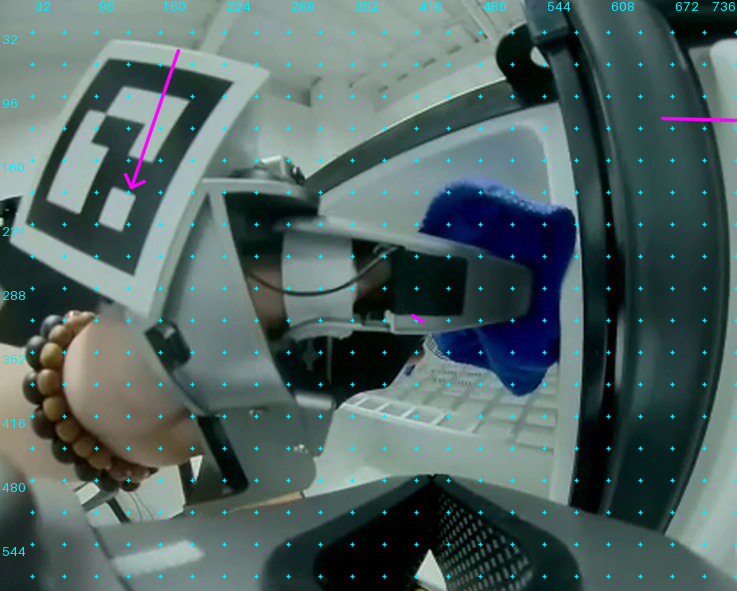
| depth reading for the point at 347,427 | 0.442 m. |
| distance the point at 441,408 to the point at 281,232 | 0.221 m. |
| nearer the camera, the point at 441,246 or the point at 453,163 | The point at 441,246. |
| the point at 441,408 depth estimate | 0.236 m. |
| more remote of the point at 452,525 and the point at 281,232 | The point at 281,232. |
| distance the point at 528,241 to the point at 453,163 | 0.068 m. |
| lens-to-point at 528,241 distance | 0.105 m. |
